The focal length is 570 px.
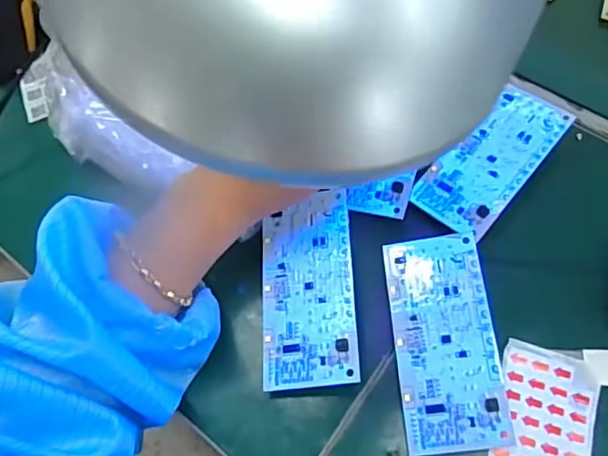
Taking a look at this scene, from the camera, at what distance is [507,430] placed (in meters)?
0.301

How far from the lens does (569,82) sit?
1.410ft

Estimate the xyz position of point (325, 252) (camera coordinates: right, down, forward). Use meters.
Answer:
(0.014, 0.014, 0.350)

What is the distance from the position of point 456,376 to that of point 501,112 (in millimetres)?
176

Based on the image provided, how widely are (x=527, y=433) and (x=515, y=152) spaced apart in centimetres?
16.6

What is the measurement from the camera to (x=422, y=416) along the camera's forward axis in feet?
1.030

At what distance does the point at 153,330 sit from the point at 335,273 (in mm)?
106

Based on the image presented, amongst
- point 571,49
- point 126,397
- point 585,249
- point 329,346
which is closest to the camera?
point 126,397

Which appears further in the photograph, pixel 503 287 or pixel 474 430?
pixel 503 287

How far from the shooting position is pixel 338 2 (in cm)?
11.4

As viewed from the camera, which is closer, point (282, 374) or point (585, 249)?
point (282, 374)

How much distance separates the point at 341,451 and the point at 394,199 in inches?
5.80

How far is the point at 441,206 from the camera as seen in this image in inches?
13.98

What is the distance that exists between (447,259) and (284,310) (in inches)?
3.98

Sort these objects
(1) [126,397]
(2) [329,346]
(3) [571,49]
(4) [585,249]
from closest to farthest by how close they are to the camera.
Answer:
(1) [126,397]
(2) [329,346]
(4) [585,249]
(3) [571,49]

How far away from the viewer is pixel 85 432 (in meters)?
0.301

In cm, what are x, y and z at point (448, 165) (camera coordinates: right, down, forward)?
(9.6, -4.2, 36.7)

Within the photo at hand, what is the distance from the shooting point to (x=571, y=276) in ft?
1.131

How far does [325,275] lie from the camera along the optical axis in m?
0.346

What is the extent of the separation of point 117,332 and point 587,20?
1.307 ft

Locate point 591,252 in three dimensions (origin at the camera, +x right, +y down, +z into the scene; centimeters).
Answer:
(18.7, 1.6, 36.0)

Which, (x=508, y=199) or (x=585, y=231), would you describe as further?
(x=585, y=231)

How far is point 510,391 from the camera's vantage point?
1.060 ft
